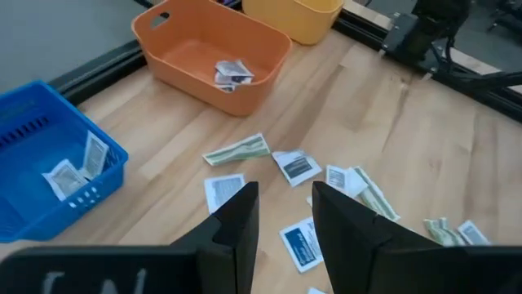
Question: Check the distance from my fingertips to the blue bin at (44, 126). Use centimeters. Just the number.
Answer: 34.4

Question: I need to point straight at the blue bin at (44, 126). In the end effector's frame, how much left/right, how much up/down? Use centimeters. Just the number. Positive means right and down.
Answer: [-27.4, 2.6]

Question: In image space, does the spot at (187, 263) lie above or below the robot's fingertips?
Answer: below

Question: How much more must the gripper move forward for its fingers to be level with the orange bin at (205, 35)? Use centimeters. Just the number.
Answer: 39.7

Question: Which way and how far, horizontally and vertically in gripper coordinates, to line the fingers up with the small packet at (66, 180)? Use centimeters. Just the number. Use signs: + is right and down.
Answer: [-22.5, 7.3]

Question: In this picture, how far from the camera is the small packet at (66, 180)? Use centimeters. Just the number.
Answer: 28.5

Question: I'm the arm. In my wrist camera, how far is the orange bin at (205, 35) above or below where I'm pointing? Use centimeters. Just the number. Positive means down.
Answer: -8.5

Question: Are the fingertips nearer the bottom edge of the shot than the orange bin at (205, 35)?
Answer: yes

